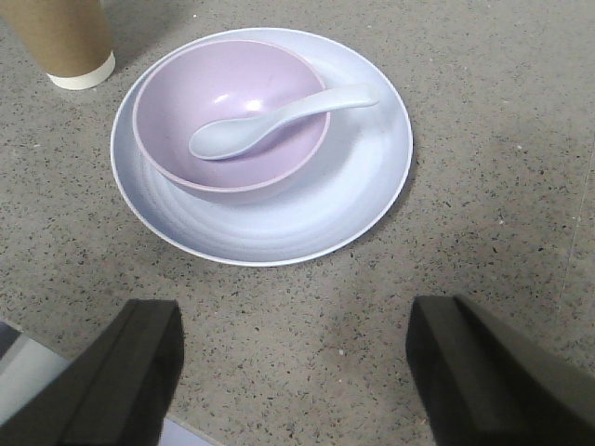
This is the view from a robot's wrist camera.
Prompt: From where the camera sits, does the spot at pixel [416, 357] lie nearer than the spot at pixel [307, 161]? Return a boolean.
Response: true

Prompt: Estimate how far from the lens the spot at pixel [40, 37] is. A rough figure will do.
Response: 35 centimetres

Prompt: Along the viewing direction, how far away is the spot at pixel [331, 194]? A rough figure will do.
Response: 35 centimetres

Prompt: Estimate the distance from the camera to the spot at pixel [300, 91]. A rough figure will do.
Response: 35 centimetres

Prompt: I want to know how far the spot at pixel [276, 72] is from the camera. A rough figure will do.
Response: 36 centimetres

